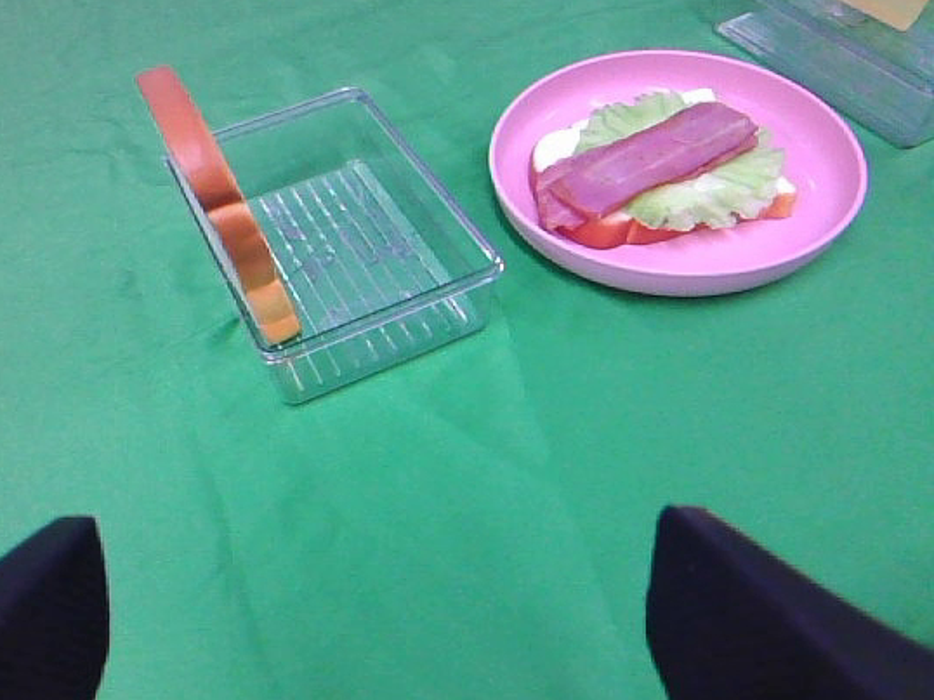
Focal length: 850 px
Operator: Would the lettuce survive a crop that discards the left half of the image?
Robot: Yes.
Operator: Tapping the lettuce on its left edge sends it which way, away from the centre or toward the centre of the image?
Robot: Away from the centre.
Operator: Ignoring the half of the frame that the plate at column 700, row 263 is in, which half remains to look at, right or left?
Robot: Left.
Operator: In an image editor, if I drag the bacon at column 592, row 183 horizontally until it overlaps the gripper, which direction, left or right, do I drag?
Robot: Left.
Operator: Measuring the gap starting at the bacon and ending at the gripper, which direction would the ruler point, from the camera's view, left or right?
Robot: Left.
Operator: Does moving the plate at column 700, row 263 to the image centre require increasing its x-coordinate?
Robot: No.
